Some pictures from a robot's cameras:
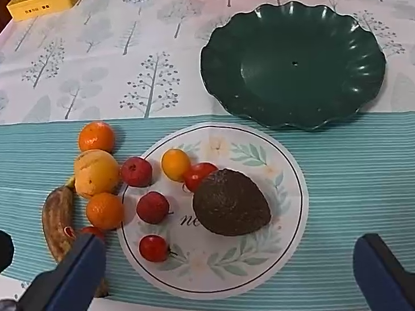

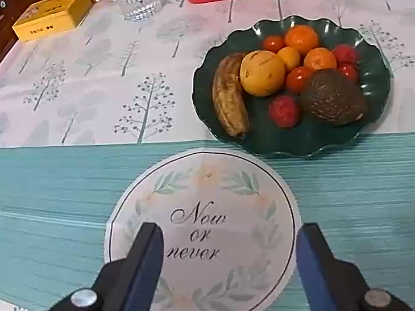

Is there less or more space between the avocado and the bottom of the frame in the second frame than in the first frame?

more

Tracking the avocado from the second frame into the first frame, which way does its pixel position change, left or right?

left

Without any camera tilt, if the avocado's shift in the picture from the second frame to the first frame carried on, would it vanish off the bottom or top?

bottom

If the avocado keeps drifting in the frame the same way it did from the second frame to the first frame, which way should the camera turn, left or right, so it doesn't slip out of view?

left

